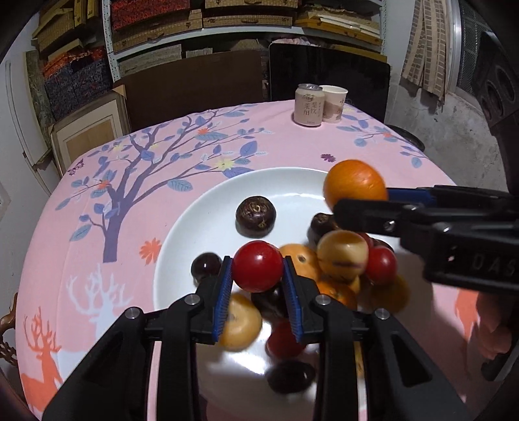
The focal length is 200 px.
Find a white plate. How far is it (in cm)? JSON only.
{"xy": [231, 380], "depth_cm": 11.1}
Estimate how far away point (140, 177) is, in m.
0.289
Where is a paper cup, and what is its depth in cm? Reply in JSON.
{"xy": [334, 94], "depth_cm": 36.1}
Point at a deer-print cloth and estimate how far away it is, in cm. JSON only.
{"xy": [109, 217], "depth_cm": 23.2}
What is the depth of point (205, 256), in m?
0.154
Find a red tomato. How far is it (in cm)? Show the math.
Position in the image: (256, 269)
Opposite edges: (231, 266), (283, 266)
Apparent span = 283 − 231 = 52 px
Physical span ≈ 2.9 cm
Depth = focal length × physical span / apparent span = 200 × 2.9 / 52 = 11.2 cm
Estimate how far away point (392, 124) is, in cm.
127.1
